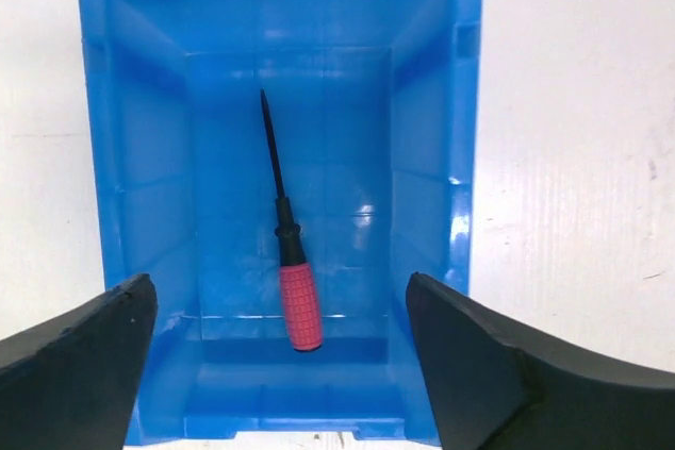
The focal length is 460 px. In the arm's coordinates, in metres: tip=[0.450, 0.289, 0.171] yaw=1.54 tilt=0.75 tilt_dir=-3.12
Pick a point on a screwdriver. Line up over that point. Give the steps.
Screwdriver: at (290, 239)
Going straight down, the gripper lands at: (295, 227)
Gap right in the image: about -0.004 m
Gap up in the image: about -0.007 m
Image right, in the arm's axes = (cos(yaw), sin(yaw)) = (cos(1.54), sin(1.54)) = (0.031, 1.000)
Image up, in the arm's axes = (-sin(yaw), cos(yaw)) = (-1.000, 0.031)
Move = gap right * image right + gap up * image up = -0.004 * (0.031, 1.000) + (-0.007) * (-1.000, 0.031) = (0.007, -0.004) m
New position = tip + move = (0.450, 0.289) + (0.007, -0.004) = (0.457, 0.285) m
Distance to move = sqrt(0.007^2 + (-0.004)^2) = 0.008 m
Already lined up (within 0.02 m)? 0.008 < 0.02, so yes
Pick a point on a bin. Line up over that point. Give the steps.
Bin: at (143, 170)
Going straight down, the gripper lands at: (295, 227)
Gap right in the image: about -0.067 m
Gap up in the image: about 0.035 m
Image right, in the arm's axes = (cos(yaw), sin(yaw)) = (cos(1.54), sin(1.54)) = (0.031, 1.000)
Image up, in the arm's axes = (-sin(yaw), cos(yaw)) = (-1.000, 0.031)
Move = gap right * image right + gap up * image up = -0.067 * (0.031, 1.000) + 0.035 * (-1.000, 0.031) = (-0.037, -0.066) m
New position = tip + move = (0.450, 0.289) + (-0.037, -0.066) = (0.413, 0.223) m
Distance to move = sqrt((-0.037)^2 + (-0.066)^2) = 0.076 m
Already lined up (within 0.02 m)? 0.076 >= 0.02, so no
